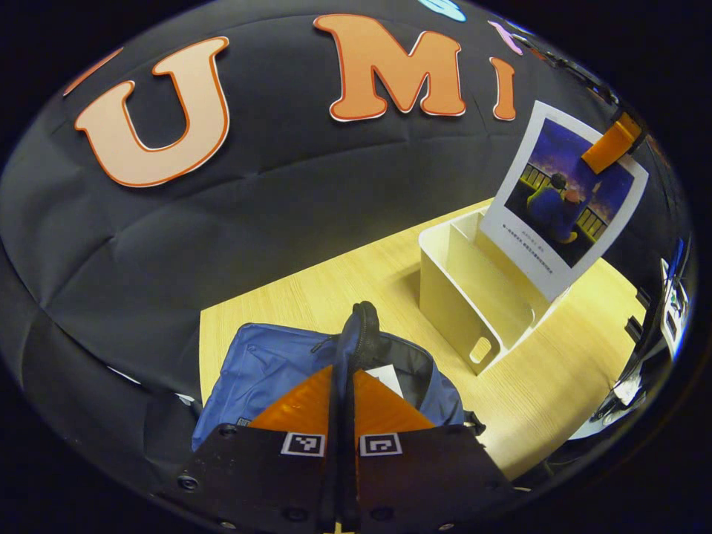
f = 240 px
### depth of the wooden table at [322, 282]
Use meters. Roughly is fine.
about 0.59 m

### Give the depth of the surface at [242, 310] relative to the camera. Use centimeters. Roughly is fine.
about 55 cm

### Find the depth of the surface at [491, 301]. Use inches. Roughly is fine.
about 15 in

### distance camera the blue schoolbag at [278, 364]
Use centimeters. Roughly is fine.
about 33 cm

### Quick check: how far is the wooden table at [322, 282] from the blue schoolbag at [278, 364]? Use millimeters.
about 289 mm

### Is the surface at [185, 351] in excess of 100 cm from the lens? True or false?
false

